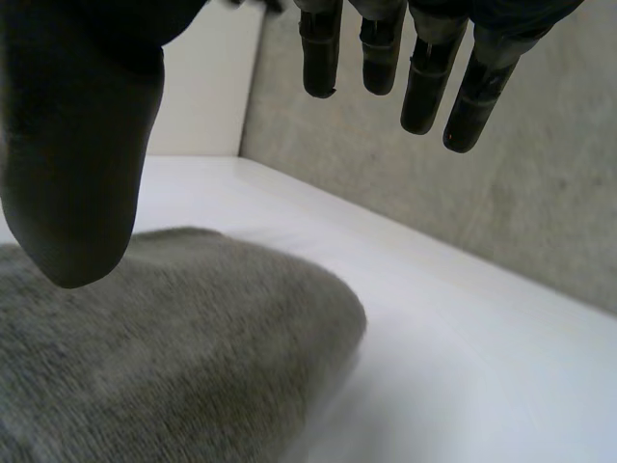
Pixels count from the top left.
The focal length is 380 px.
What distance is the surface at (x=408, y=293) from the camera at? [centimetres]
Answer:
Roughly 42.6 centimetres from the viewpoint.
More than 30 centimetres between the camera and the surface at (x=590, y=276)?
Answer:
Yes
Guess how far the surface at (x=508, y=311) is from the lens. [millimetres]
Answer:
Its depth is about 449 millimetres.
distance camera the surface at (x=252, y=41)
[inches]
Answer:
Roughly 33.1 inches.
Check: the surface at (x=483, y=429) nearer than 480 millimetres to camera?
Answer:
Yes
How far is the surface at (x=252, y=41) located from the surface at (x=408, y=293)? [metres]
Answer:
0.682 metres
